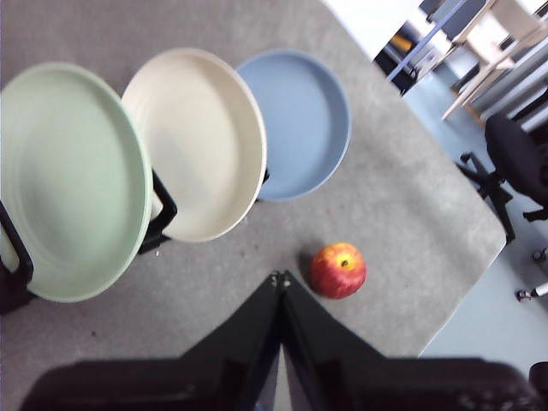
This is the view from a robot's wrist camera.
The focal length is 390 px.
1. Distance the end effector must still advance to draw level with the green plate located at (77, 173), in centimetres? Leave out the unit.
22.1
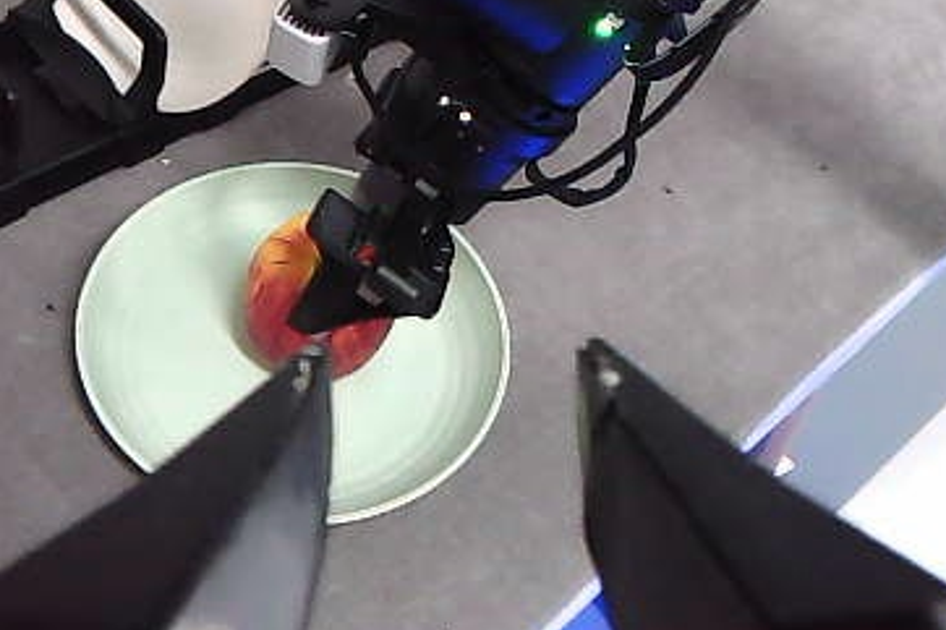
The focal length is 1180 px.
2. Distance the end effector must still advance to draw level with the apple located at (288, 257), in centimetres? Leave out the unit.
36.4
